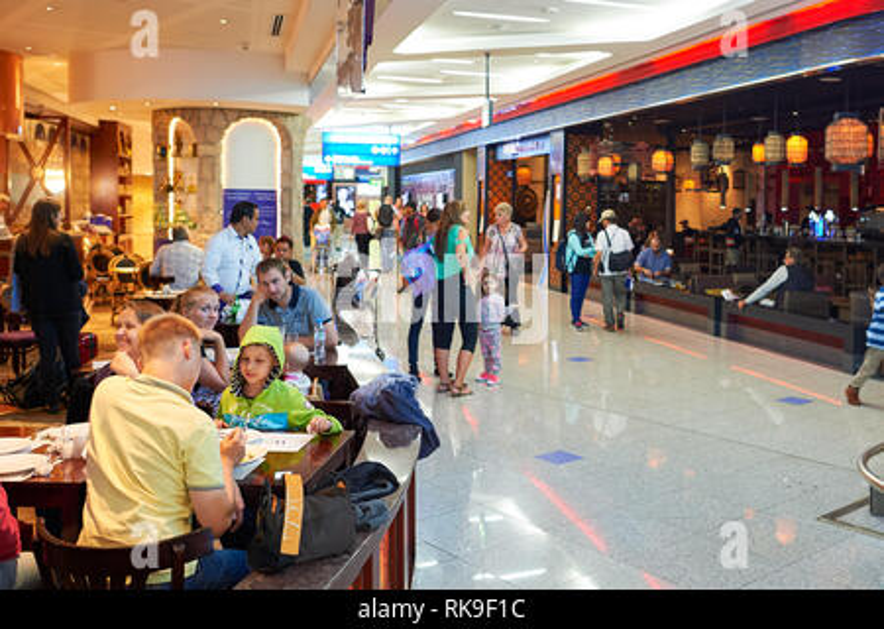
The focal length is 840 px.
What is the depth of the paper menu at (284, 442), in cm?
282.8
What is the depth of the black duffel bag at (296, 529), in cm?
207.8
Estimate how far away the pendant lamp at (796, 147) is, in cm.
1024.2
